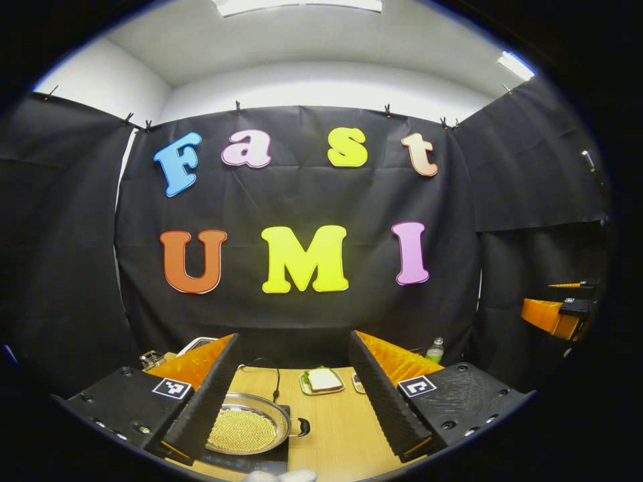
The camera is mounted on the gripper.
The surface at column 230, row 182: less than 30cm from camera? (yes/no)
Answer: No
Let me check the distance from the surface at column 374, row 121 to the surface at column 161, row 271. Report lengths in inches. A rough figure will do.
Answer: 52in
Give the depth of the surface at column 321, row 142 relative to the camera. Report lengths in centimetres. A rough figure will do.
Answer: 88cm
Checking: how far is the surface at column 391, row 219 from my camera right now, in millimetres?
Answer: 869mm
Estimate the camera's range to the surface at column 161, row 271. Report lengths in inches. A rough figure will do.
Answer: 27in
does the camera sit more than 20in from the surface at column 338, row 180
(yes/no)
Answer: Yes
